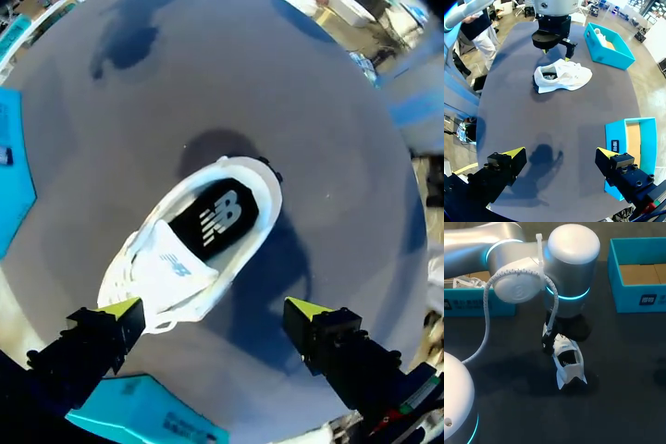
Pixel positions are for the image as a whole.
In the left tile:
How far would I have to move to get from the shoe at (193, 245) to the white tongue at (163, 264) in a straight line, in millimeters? ~50 mm.
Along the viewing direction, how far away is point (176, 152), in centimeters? ~23.4 cm.
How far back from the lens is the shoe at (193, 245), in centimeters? ~20.1 cm.
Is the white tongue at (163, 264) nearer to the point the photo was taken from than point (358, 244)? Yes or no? Yes.
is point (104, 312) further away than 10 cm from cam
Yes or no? No.
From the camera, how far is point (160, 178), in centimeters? ~23.7 cm.
